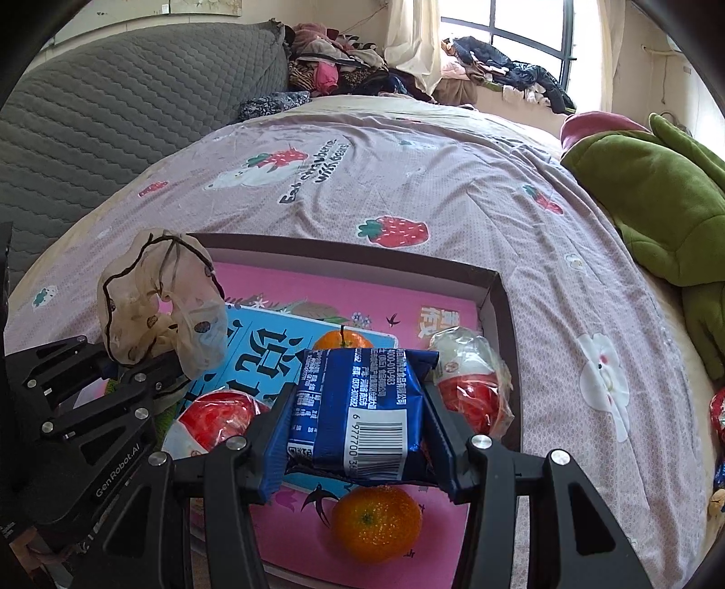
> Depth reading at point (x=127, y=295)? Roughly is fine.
11 cm or so.
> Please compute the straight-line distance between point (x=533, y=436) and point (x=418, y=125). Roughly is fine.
The distance is about 68 cm.
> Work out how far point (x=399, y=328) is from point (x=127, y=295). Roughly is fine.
~18 cm
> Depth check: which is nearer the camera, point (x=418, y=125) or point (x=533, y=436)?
Going with point (x=533, y=436).
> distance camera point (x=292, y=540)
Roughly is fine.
The depth is 11 cm.
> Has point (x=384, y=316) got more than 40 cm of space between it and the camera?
nope
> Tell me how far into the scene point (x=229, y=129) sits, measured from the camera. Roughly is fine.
The camera is 65 cm from point (x=229, y=129).
